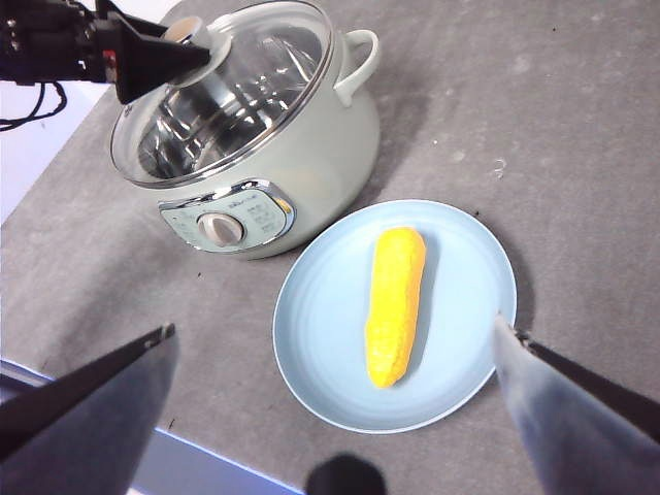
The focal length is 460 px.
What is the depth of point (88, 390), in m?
0.09
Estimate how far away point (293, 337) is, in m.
0.40
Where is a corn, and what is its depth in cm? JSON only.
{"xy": [399, 255], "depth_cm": 36.6}
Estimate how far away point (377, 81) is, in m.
0.57
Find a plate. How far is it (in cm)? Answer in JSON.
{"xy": [468, 284], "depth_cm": 36.7}
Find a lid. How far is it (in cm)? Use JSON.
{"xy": [179, 134], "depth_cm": 50.5}
